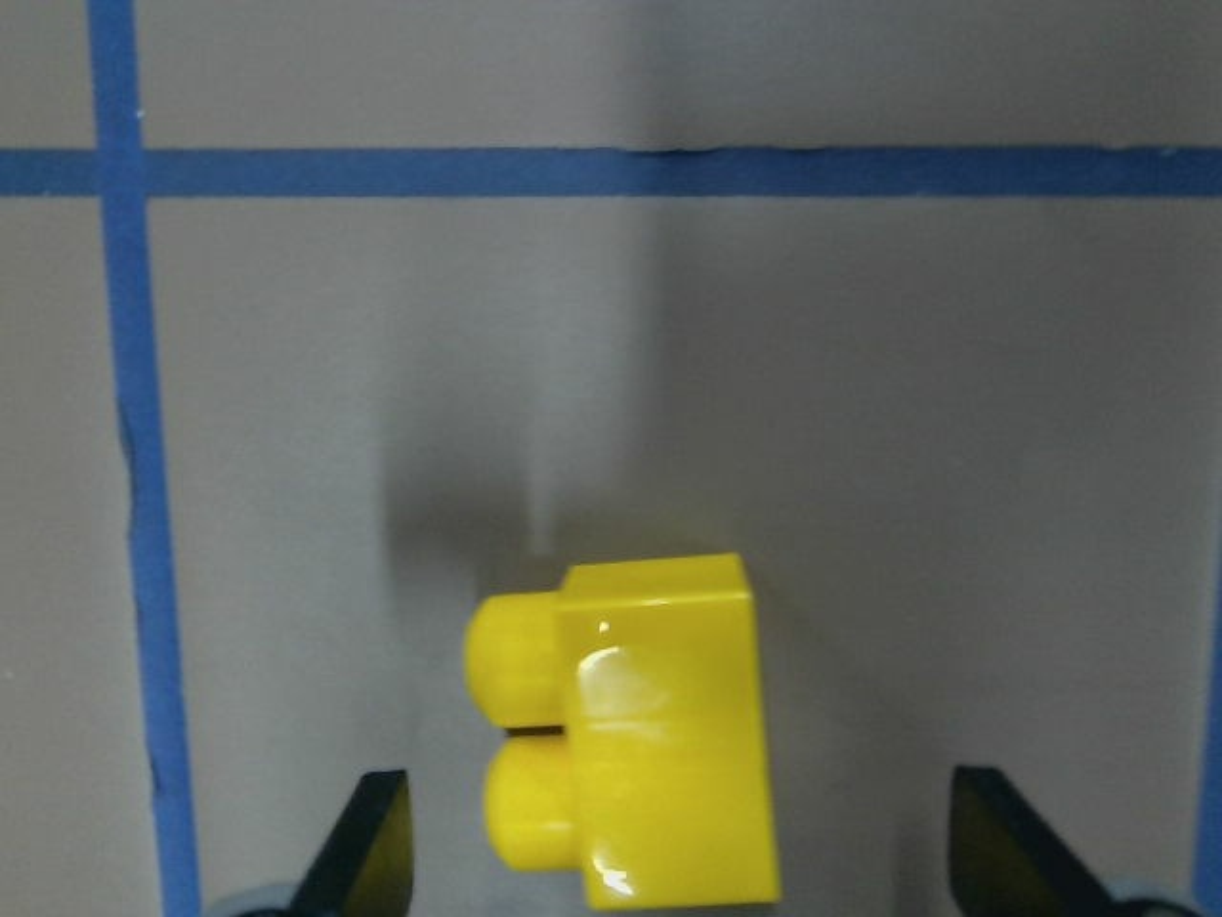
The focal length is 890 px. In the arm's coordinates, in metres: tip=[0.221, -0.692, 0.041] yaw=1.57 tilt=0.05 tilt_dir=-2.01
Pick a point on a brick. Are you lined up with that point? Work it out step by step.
Brick: pixel (642, 736)
Spot straight below the gripper: (683, 765)
Offset right in the picture ~ -0.008 m
Offset up in the picture ~ 0.007 m
Picture right, in the arm's axes = (cos(yaw), sin(yaw)) = (cos(1.57), sin(1.57)) = (0.001, 1.000)
Picture up, in the arm's axes = (-sin(yaw), cos(yaw)) = (-1.000, 0.001)
Move = offset right * picture right + offset up * picture up = -0.008 * (0.001, 1.000) + 0.007 * (-1.000, 0.001) = (-0.007, -0.008) m
Target = tip + move = (0.221, -0.692) + (-0.007, -0.008) = (0.214, -0.700) m
Distance to move = sqrt((-0.007)**2 + (-0.008)**2) = 0.011 m
Lined up (within 0.02 m)? 0.011 < 0.02, so yes
